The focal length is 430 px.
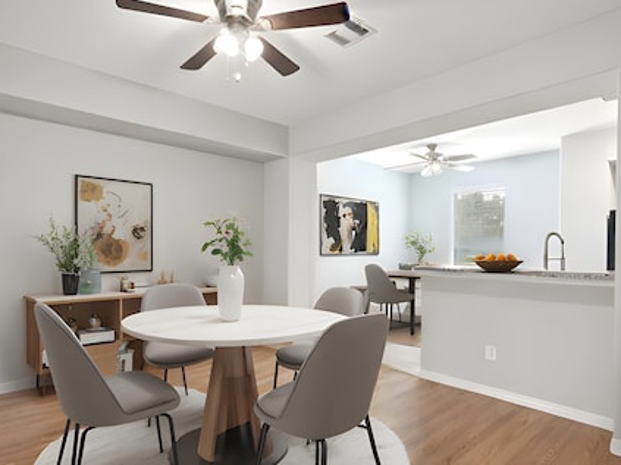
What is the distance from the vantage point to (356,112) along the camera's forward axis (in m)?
4.12

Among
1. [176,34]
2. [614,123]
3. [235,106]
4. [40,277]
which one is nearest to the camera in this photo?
[176,34]

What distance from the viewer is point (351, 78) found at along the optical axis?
3550 mm

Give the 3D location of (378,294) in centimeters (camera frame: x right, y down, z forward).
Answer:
(87, 81, 550)

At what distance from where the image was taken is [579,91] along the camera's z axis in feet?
9.59

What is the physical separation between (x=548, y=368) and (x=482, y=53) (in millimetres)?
2280

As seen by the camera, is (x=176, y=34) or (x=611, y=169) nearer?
(x=176, y=34)

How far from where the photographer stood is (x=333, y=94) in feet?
12.8

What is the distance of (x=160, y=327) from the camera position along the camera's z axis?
2.00 metres

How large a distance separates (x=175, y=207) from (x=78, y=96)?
54.9 inches

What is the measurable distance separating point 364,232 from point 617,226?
4.66 m

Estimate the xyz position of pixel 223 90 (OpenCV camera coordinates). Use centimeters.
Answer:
(-77, -125, 380)

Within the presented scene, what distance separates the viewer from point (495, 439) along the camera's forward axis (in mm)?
2505

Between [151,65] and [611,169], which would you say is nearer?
[151,65]

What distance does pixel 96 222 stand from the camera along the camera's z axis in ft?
12.4

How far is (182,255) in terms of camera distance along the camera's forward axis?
4403 mm

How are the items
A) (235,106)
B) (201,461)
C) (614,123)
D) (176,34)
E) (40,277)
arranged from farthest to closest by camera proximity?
(614,123)
(235,106)
(40,277)
(176,34)
(201,461)

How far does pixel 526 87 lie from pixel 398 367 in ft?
8.31

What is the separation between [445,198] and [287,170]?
3843mm

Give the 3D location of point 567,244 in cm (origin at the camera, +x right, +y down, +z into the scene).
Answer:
(333, 16, 562)

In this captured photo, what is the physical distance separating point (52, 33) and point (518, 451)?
3.85 metres

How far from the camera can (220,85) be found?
3.71 m

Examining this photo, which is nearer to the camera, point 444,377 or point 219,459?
point 219,459
